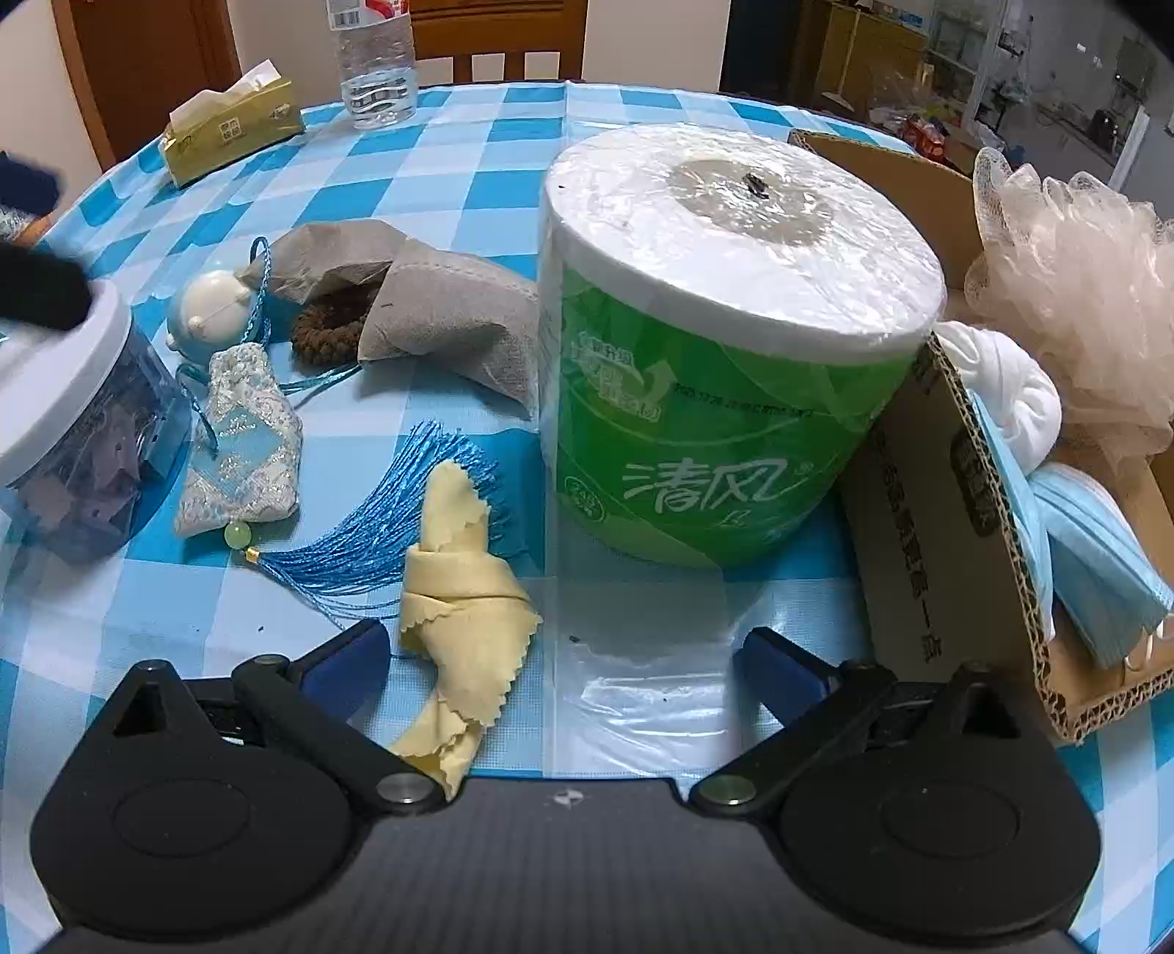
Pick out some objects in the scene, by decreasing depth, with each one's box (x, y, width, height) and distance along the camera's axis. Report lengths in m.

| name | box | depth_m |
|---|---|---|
| yellow tissue pack | [159, 61, 146, 126] | 0.314 |
| gray fabric pouch | [241, 219, 167, 85] | 0.199 |
| gray fabric pouch | [358, 238, 181, 177] | 0.182 |
| white cloth bundle | [935, 321, 127, 153] | 0.140 |
| blue face mask | [969, 391, 85, 249] | 0.120 |
| cardboard box | [791, 131, 383, 611] | 0.110 |
| green toilet paper roll | [539, 125, 406, 442] | 0.085 |

